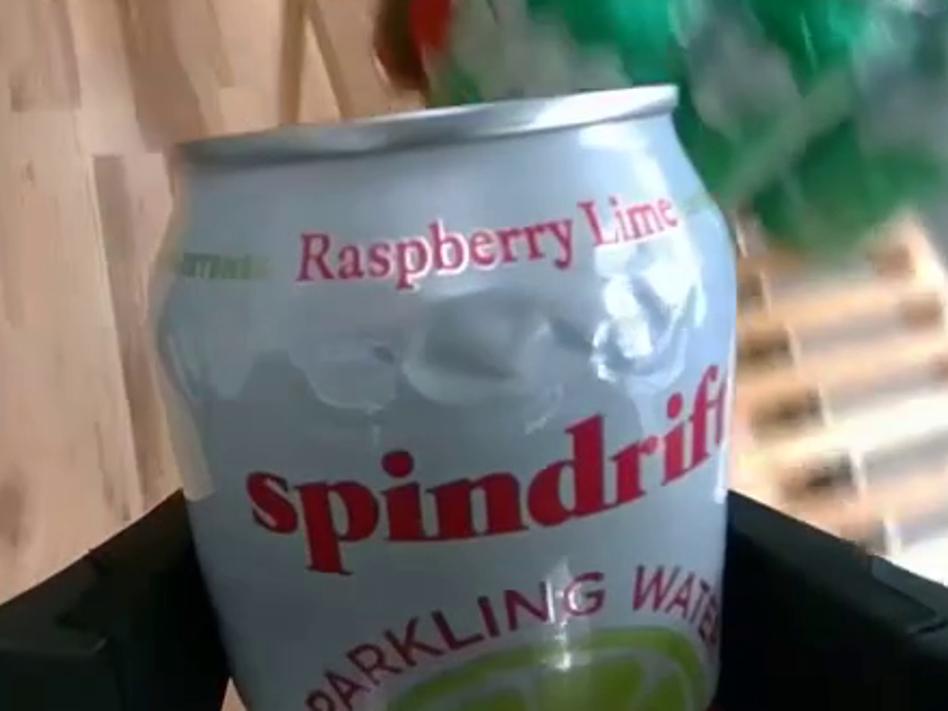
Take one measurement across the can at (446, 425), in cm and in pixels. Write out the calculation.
Physical size ≈ 5.5 cm
Edges: (171, 425), (726, 425)
Apparent size = 726 − 171 = 555 px
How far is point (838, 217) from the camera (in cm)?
26.9
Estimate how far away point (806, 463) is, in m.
0.267
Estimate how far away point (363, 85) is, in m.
0.295
